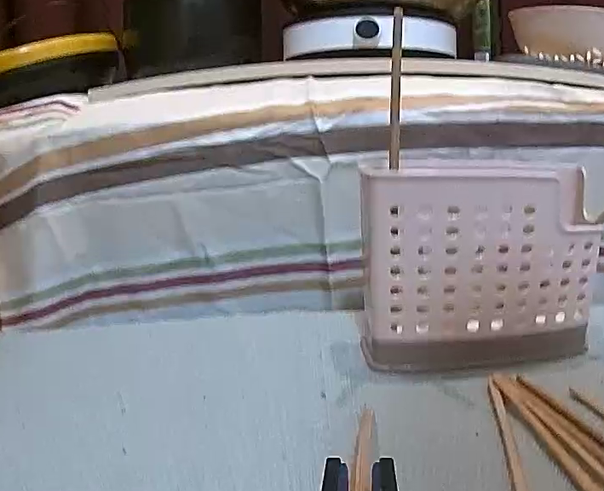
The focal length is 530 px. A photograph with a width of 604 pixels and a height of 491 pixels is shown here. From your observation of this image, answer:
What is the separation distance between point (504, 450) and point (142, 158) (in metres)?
0.480

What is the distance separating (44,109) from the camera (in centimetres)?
65.1

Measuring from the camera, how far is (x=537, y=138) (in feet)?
1.740

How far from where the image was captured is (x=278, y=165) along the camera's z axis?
565 millimetres

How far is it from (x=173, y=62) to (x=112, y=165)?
0.741ft

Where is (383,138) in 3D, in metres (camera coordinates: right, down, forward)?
(0.084, -0.115, 0.548)

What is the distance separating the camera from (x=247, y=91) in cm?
58.8

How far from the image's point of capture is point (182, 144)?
1.867 ft

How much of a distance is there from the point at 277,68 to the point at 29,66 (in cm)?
37.8

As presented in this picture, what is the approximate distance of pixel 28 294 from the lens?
23.68 inches

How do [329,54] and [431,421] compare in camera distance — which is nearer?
[431,421]

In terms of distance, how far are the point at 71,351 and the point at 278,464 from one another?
0.269 meters

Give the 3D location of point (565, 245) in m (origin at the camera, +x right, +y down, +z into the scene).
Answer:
(0.194, -0.006, 0.357)

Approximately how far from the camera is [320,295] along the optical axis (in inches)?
23.40

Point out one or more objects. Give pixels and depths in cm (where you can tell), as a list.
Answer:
- striped cloth (207,205): 58.3 cm
- chopstick (362,470)
- white perforated utensil holder (480,269): 36.1 cm
- white bowl (586,39): 58.4 cm

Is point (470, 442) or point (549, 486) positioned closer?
point (549, 486)

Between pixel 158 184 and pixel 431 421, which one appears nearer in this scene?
pixel 431 421

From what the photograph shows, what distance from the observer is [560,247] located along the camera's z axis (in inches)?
14.06
